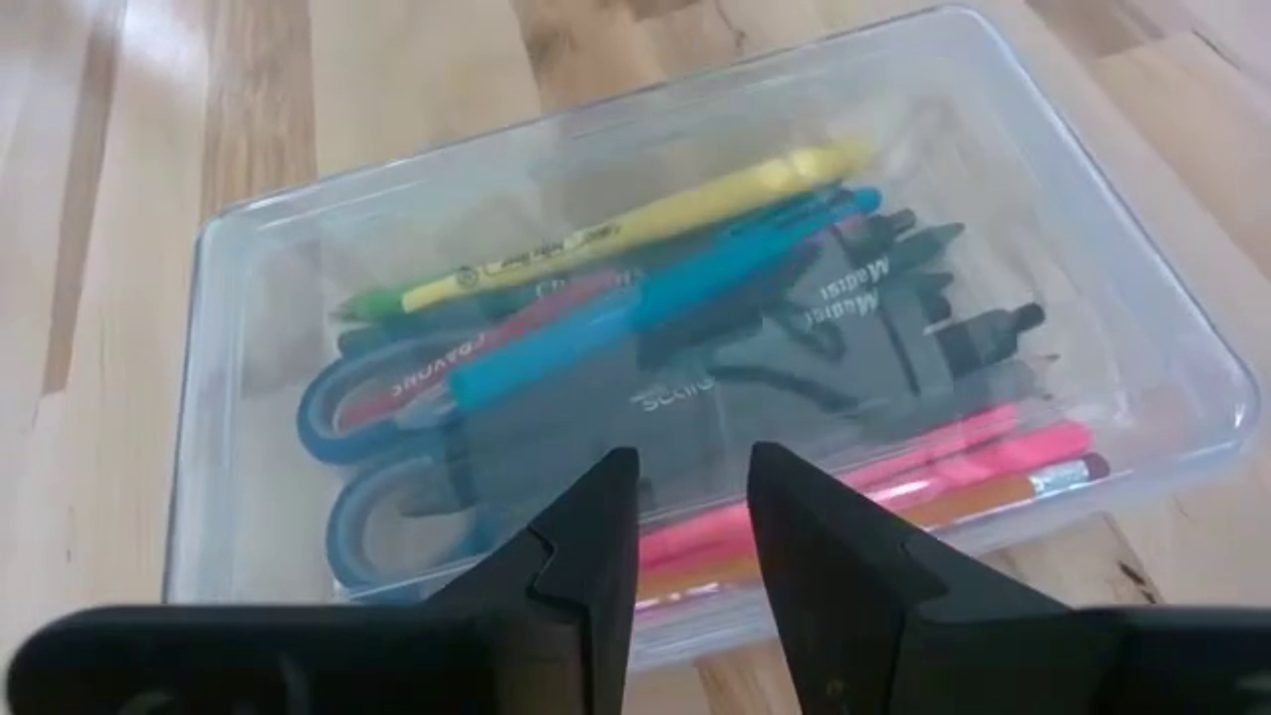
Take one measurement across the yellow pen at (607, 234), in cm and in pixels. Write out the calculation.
Actual span ≈ 16.4 cm
Edge pixels: (359, 318), (868, 148)
Apparent span = sqrt((868 - 359)^2 + (318 - 148)^2) = 537 px
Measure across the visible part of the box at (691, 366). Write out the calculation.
Actual span ≈ 28.0 cm
Edge pixels: (173, 512), (1148, 239)
Apparent span = sqrt((1148 - 173)^2 + (512 - 239)^2) = 1012 px
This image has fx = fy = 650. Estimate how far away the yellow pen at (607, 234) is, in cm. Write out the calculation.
Distance from the camera = focal length * actual span / apparent span = 650 * 16.4 / 537 = 19.9 cm
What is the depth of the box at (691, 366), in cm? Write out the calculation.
Distance from the camera = focal length * actual span / apparent span = 650 * 28.0 / 1012 = 18.0 cm
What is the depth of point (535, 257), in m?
0.198
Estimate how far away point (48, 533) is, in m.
0.183
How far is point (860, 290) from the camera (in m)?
0.179
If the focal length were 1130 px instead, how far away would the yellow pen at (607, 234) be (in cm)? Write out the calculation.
Distance from the camera = focal length * actual span / apparent span = 1130 * 16.4 / 537 = 34.5 cm
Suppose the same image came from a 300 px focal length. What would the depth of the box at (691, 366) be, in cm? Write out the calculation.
Distance from the camera = focal length * actual span / apparent span = 300 * 28.0 / 1012 = 8.3 cm
